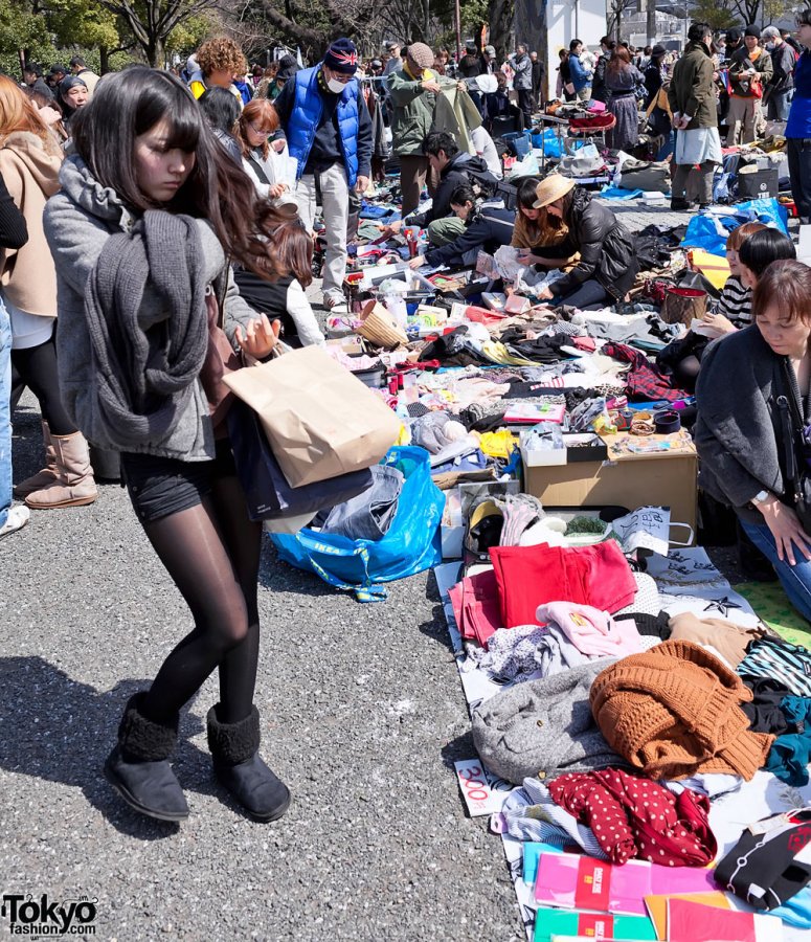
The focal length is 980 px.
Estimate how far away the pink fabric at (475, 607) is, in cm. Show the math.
Endpoints: (467, 576), (483, 646)
Actual span ≈ 26.6 cm
Span in the image = sqrt((483 - 467)^2 + (646 - 576)^2) = 72 px
Distance from the camera = focal length * actual span / span in the image = 980 * 26.6 / 72 = 362.1 cm
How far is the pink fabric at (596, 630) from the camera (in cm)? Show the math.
Endpoints: (536, 614), (643, 648)
Actual span ≈ 38.8 cm
Span in the image = sqrt((643 - 536)^2 + (648 - 614)^2) = 112 px
Distance from the camera = focal length * actual span / span in the image = 980 * 38.8 / 112 = 339.5 cm
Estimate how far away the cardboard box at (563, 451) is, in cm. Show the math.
Endpoints: (519, 448), (606, 448)
Actual span ≈ 37.4 cm
Span in the image = 606 - 519 = 87 px
Distance from the camera = focal length * actual span / span in the image = 980 * 37.4 / 87 = 421.3 cm
